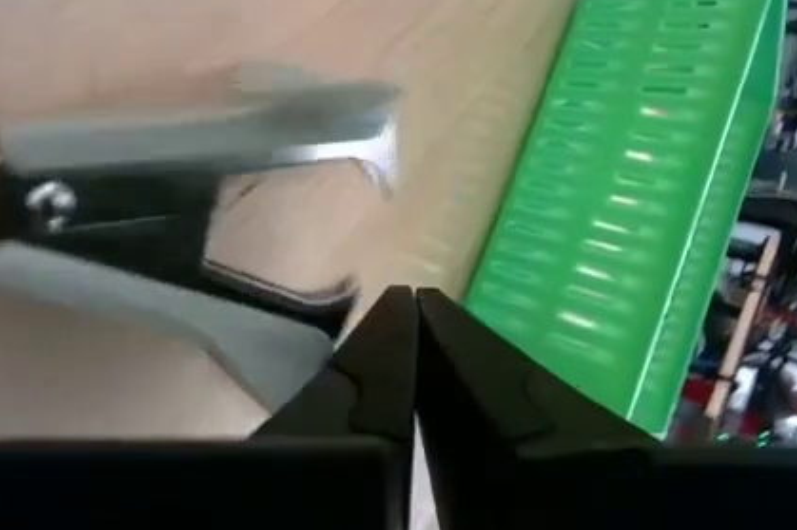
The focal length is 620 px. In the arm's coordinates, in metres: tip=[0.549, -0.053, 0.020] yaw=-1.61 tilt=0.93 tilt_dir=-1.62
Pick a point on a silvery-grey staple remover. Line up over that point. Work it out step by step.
Silvery-grey staple remover: at (166, 242)
Where the gripper would land: (293, 271)
Offset right in the picture: about -0.037 m
Offset up in the picture: about 0.023 m
Picture right, in the arm's axes = (cos(yaw), sin(yaw)) = (cos(-1.61), sin(-1.61)) = (-0.039, -0.999)
Picture up, in the arm's axes = (-sin(yaw), cos(yaw)) = (0.999, -0.039)
Move = offset right * picture right + offset up * picture up = -0.037 * (-0.039, -0.999) + 0.023 * (0.999, -0.039) = (0.024, 0.036) m
New position = tip + move = (0.549, -0.053) + (0.024, 0.036) = (0.573, -0.017) m
Length of the move = sqrt(0.024^2 + 0.036^2) = 0.043 m
Already lined up (within 0.02 m)? 0.043 >= 0.02, so no
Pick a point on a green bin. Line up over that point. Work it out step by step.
Green bin: at (640, 183)
Where the gripper would land: (293, 271)
Offset right in the picture: about 0.093 m
Offset up in the picture: about 0.004 m
Picture right, in the arm's axes = (cos(yaw), sin(yaw)) = (cos(-1.61), sin(-1.61)) = (-0.039, -0.999)
Picture up, in the arm's axes = (-sin(yaw), cos(yaw)) = (0.999, -0.039)
Move = offset right * picture right + offset up * picture up = 0.093 * (-0.039, -0.999) + 0.004 * (0.999, -0.039) = (0.000, -0.093) m
New position = tip + move = (0.549, -0.053) + (0.000, -0.093) = (0.549, -0.146) m
Length of the move = sqrt(0.000^2 + (-0.093)^2) = 0.093 m
Already lined up (within 0.02 m)? 0.093 >= 0.02, so no
